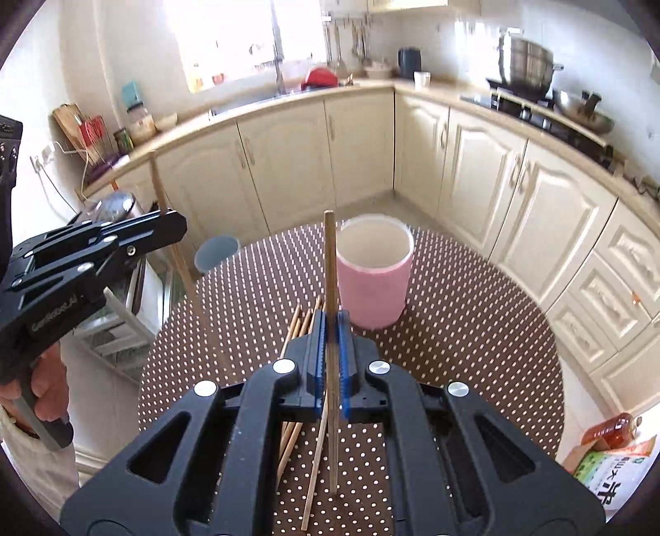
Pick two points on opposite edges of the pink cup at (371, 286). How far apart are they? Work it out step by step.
True size ~ 13.7 cm
Opposite edges: (368, 329), (378, 213)
Size in the image = sqrt((378 - 368)**2 + (329 - 213)**2) = 116 px
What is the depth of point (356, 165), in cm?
142.2
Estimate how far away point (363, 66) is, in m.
1.509
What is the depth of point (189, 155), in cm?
95.2
